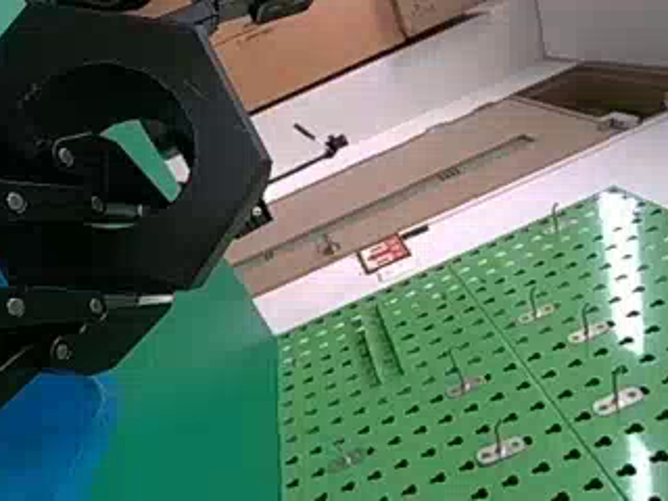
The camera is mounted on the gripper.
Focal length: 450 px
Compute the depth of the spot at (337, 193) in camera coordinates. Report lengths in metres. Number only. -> 2.393
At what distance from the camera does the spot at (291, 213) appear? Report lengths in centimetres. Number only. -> 240.1
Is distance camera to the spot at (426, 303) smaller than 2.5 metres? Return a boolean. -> True
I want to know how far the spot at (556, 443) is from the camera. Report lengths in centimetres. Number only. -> 67.3
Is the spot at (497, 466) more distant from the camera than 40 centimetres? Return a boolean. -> True
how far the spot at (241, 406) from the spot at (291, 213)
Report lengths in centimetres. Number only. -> 165.1
